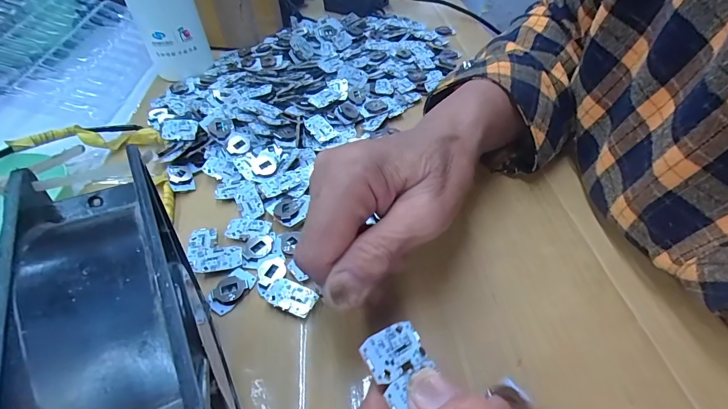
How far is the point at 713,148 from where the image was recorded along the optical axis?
0.553ft

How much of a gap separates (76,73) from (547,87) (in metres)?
0.455

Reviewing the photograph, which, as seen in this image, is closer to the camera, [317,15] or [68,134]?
[68,134]

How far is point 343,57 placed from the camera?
0.414 m

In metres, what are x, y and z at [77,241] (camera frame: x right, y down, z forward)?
(-0.097, 0.012, 0.125)

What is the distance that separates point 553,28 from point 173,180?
0.322 meters

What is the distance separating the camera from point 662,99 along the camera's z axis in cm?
19.9

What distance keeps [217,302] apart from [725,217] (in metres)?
0.270

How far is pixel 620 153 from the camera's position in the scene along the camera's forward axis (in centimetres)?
22.6

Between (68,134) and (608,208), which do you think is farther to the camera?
(68,134)

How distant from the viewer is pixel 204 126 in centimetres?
31.2

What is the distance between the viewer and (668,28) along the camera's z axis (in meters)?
0.191

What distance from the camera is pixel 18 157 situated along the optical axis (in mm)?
289

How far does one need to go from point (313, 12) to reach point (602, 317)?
1.909ft

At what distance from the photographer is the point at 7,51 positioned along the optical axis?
0.380 metres

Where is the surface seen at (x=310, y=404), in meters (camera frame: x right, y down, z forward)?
(-0.027, 0.102, 0.188)

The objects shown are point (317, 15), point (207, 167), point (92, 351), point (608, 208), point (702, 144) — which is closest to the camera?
point (92, 351)

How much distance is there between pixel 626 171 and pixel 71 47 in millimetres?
547

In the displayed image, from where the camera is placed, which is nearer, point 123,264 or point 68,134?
point 123,264

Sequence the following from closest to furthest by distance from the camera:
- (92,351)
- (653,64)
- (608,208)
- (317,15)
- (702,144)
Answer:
(92,351) → (702,144) → (653,64) → (608,208) → (317,15)

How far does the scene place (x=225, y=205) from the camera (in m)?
0.280

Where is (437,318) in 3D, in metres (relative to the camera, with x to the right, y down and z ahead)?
(0.042, 0.066, 0.214)
